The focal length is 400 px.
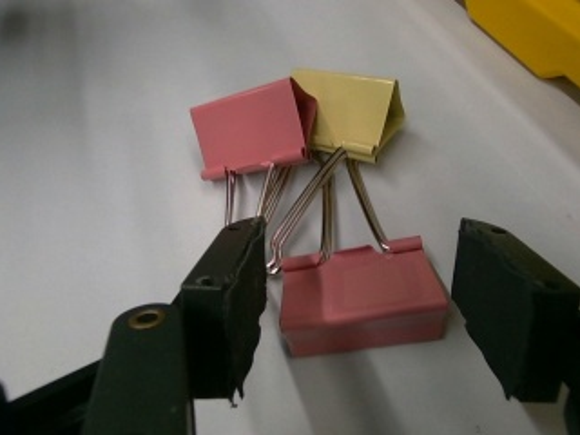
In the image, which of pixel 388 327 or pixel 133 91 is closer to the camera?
pixel 388 327

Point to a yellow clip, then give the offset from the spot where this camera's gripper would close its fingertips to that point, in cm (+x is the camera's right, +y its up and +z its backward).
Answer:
(350, 113), offset (0.3, 4.2, -2.3)

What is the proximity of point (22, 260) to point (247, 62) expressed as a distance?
12.3 centimetres

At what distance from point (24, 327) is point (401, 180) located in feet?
0.443

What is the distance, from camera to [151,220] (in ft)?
0.487

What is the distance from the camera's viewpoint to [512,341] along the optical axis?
6.6cm

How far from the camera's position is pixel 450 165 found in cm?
13.8

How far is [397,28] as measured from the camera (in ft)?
0.602

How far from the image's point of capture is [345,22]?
7.55 inches

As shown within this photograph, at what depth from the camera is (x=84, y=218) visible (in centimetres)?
15.4

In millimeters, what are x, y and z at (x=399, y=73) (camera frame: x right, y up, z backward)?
(48, 62, -167)

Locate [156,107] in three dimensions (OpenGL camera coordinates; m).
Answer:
(-0.059, 0.049, -0.181)

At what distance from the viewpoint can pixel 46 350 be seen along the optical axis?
12.9 cm

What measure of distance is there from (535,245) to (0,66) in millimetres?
264

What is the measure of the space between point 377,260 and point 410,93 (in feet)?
0.311

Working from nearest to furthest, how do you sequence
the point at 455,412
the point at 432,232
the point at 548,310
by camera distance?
the point at 548,310 → the point at 455,412 → the point at 432,232

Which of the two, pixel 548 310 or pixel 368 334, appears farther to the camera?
pixel 368 334

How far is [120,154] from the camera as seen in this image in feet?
0.554
